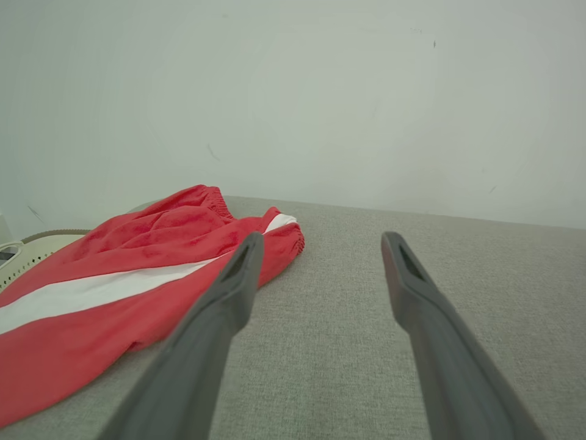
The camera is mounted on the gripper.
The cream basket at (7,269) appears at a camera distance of 64.0 centimeters.
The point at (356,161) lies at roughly 56.6 centimeters from the camera.
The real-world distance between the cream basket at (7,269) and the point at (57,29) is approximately 48.7 centimeters.
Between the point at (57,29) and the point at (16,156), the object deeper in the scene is the point at (16,156).
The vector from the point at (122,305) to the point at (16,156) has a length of 66.1 centimeters.
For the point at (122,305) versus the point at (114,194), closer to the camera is the point at (122,305).
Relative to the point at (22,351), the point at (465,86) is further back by 27.8 centimeters.
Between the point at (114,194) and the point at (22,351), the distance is 51.6 centimeters.
